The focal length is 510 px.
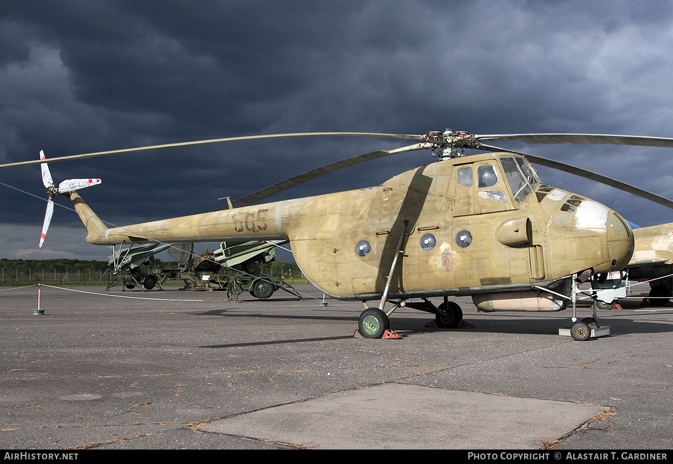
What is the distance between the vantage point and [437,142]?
10414 millimetres

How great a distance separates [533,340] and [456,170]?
369 centimetres

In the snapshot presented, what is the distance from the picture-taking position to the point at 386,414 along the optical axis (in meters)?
4.45

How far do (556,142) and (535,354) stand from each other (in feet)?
12.7

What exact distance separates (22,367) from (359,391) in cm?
486

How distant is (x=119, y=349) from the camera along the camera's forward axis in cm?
875

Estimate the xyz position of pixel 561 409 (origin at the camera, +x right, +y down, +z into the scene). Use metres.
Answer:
(2.04, 1.61, 4.60)

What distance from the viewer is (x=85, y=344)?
942 cm

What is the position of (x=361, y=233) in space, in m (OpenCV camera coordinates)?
(0.55, 0.04, 11.33)

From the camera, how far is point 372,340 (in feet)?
32.6

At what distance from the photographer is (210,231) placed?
1408 cm

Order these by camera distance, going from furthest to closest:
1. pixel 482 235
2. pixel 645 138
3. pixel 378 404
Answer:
1. pixel 482 235
2. pixel 645 138
3. pixel 378 404

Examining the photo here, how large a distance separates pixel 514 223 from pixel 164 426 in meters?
7.47

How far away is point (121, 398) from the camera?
5.14m

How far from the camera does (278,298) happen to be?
1073 inches

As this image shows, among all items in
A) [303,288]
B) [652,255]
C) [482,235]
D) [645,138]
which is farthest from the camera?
[303,288]

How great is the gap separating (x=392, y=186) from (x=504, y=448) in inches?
321

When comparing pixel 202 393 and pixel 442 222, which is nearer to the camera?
pixel 202 393

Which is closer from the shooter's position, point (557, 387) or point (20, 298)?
point (557, 387)

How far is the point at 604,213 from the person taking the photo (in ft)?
30.6

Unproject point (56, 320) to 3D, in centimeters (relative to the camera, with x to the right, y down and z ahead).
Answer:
(-789, 249, 1431)

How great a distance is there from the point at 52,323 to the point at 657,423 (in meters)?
13.9
